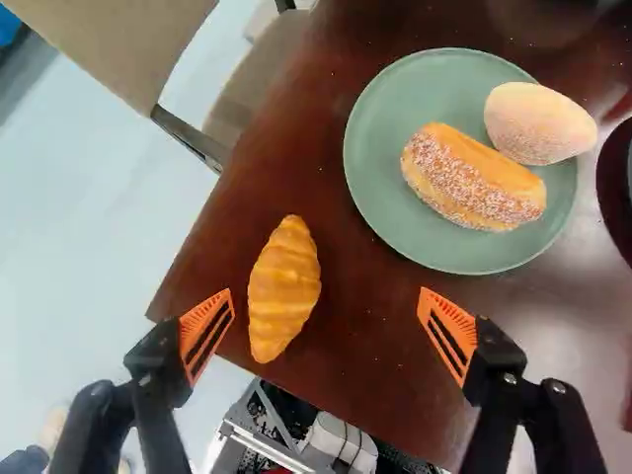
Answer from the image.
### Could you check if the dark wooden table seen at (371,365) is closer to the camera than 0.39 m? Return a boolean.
True

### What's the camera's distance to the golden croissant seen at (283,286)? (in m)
0.211 m.

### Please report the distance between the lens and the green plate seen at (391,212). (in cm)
25.7 cm.

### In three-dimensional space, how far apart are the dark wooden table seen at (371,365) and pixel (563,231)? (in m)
0.261 m.

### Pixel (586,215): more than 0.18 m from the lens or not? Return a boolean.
True

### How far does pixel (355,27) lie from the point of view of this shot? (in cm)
29.1 cm.

